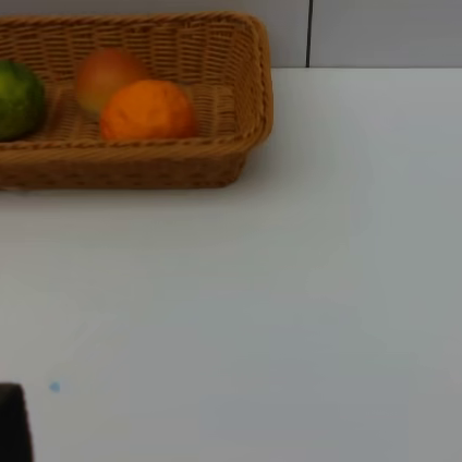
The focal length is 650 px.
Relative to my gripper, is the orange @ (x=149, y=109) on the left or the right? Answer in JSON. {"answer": "left"}
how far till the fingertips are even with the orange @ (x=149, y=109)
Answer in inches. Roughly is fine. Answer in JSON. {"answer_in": 16}
